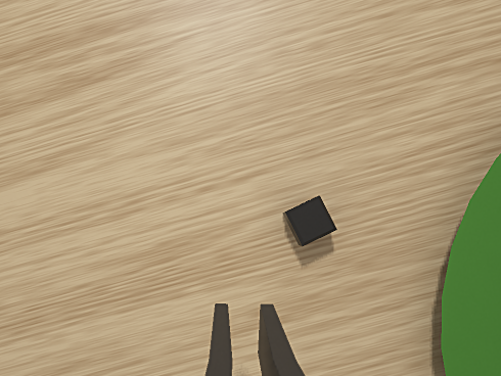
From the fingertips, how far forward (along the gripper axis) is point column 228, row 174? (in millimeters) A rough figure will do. 75 mm
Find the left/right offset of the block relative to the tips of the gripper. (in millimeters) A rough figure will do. Right: 34 mm
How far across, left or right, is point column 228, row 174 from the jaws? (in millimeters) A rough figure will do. Left: 2 mm
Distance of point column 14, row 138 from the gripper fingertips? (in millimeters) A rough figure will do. 156 mm
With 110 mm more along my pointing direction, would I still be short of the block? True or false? False
